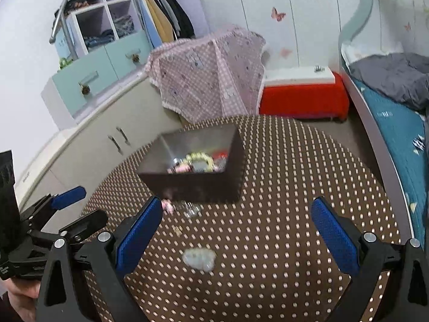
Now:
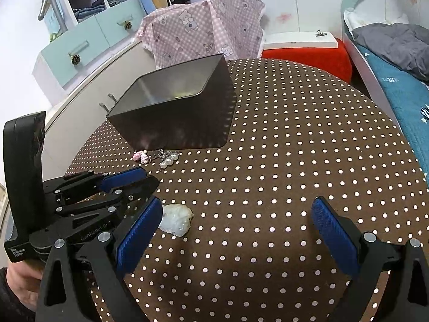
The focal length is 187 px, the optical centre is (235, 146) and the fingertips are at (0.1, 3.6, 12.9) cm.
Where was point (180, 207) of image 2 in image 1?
[206, 250]
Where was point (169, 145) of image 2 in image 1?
[191, 198]
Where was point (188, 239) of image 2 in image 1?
[214, 273]
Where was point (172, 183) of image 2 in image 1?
[197, 232]
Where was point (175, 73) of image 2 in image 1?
[194, 136]
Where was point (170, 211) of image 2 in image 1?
[198, 253]
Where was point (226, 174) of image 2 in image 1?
[241, 225]
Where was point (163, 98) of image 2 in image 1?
[183, 155]
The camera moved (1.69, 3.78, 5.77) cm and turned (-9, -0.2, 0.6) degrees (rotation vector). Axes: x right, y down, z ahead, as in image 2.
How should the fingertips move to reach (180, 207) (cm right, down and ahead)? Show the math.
Match in image 1: (206, 250)
Lens distortion: large, but it has little effect on this depth
Without the rotation = (206, 250) rotated by (9, 0.2, -0.6) degrees = (210, 215)
Parallax in x = 210 − 180 = 30 px
Pixels from centre = 210 − 235 = -25 px
Depth = (focal length × move right − pixels from centre × move ahead) / parallax = (187 × 1.69 − (-25) × 5.77) / 30 = (316.03 − (-144.25)) / 30 = 460.28 / 30 = 15.3 cm
Right of the camera ≈ -4.8 cm
Down from the camera ≈ 5.4 cm
From the fingertips = (right, down, depth) − fingertips = (-4.8, 5.4, 15.3) − (0.1, 3.6, 12.9) = (-4.9, 1.8, 2.4) cm
Between the fingers? no
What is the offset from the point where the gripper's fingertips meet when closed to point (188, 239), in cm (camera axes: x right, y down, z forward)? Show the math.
Match in image 1: (214, 273)
Lens distortion: large, but it has little effect on this depth
Without the rotation = (214, 273) rotated by (9, 0.2, -0.6) degrees = (218, 234)
Parallax in x = 218 − 188 = 30 px
Pixels from centre = 218 − 235 = -17 px
Depth = (focal length × move right − pixels from centre × move ahead) / parallax = (187 × 1.69 − (-17) × 5.77) / 30 = (316.03 − (-98.09)) / 30 = 414.12 / 30 = 13.8 cm
Right of the camera ≈ -3.9 cm
Down from the camera ≈ 7.8 cm
From the fingertips = (right, down, depth) − fingertips = (-3.9, 7.8, 13.8) − (0.1, 3.6, 12.9) = (-4.0, 4.2, 0.9) cm
Between the fingers? no
